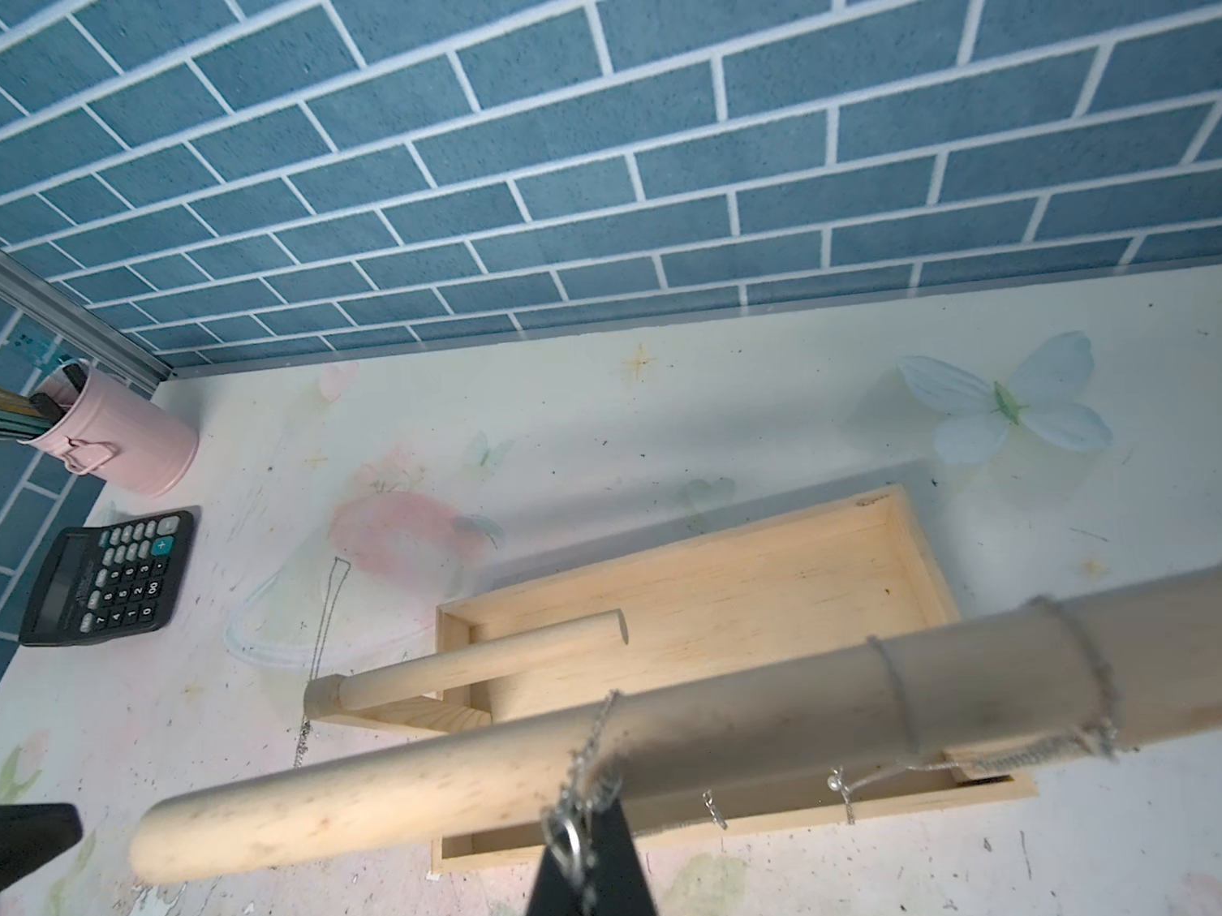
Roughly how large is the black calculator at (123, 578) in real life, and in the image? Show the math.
Physical span ≈ 15.7 cm
Endpoints: (31, 593), (184, 569)
Span in pixels = √((184 - 31)² + (593 - 569)²) = 155 px
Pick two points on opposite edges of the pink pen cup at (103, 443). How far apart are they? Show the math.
Physical span ≈ 9.2 cm
Endpoints: (83, 474), (135, 394)
Span in pixels = √((135 - 83)² + (474 - 394)²) = 95 px
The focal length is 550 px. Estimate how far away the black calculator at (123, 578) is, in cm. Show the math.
Distance = focal length × physical span / span in pixels = 550 × 15.7 / 155 = 55.7 cm
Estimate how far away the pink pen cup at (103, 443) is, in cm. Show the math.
Distance = focal length × physical span / span in pixels = 550 × 9.2 / 95 = 53.3 cm
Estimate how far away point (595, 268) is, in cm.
47.2
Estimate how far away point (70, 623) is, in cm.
53.1
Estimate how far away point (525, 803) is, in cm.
10.5
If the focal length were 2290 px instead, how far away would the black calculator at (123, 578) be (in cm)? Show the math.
Distance = focal length × physical span / span in pixels = 2290 × 15.7 / 155 = 232.0 cm
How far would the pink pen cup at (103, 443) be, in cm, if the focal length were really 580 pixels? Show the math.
Distance = focal length × physical span / span in pixels = 580 × 9.2 / 95 = 56.2 cm
